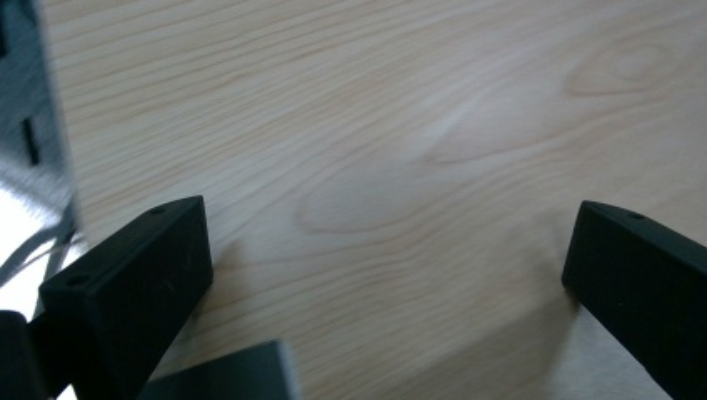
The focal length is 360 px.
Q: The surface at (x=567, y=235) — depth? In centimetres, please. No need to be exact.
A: I'd say 10 cm.
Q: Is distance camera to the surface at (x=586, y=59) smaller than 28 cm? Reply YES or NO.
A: YES
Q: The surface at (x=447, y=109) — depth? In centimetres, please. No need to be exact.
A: About 12 cm from the camera.
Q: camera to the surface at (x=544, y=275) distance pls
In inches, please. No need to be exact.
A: The surface at (x=544, y=275) sits about 4 in away.
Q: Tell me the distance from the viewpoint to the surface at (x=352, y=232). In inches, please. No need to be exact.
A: Somewhere near 4 in.
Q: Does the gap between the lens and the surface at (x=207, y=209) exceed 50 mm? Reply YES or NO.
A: YES
